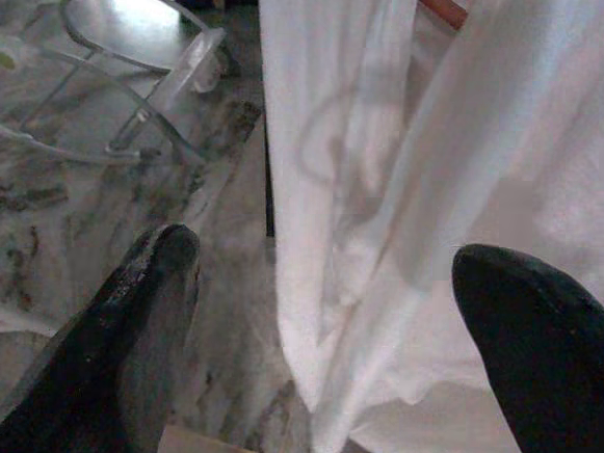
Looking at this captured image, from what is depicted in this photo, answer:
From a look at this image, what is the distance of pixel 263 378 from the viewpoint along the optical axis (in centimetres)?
71.6

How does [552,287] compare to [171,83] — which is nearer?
[552,287]

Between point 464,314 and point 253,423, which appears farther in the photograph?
point 253,423

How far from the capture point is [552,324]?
0.067 m

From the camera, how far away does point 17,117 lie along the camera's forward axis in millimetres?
1109

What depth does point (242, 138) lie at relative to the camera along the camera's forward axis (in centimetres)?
106.6

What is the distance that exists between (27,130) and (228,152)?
53.5cm

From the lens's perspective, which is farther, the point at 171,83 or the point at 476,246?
the point at 171,83

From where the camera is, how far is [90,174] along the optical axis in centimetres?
99.4

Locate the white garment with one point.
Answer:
[382, 189]

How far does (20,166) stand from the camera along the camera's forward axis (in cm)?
100.3

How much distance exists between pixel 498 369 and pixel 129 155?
3.494ft

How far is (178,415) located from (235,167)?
55.8 cm

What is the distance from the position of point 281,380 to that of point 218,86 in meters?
0.835

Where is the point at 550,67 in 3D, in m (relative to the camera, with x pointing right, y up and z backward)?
(0.058, 0.037, -0.098)

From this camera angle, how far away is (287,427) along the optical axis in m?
0.672

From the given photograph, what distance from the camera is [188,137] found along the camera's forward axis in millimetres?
1067

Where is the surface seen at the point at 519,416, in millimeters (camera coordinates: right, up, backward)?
(40, -35, -77)
